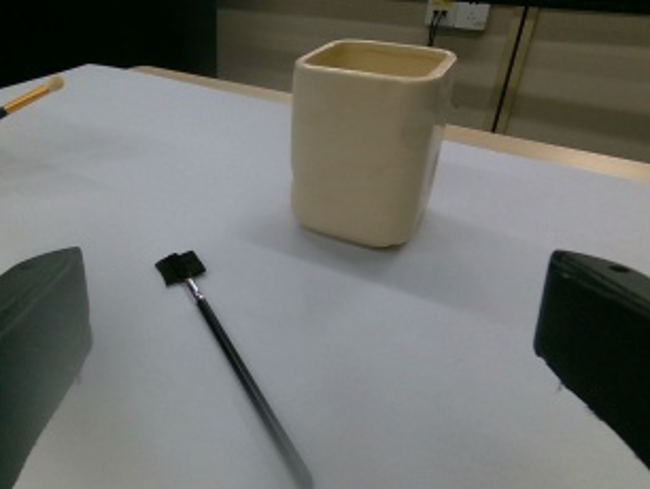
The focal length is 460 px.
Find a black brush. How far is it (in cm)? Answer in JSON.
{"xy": [181, 266], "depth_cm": 27.7}
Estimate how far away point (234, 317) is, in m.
0.247
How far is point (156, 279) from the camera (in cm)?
27.3
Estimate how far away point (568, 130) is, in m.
1.339
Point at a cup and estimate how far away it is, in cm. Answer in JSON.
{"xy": [370, 90], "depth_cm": 23.9}
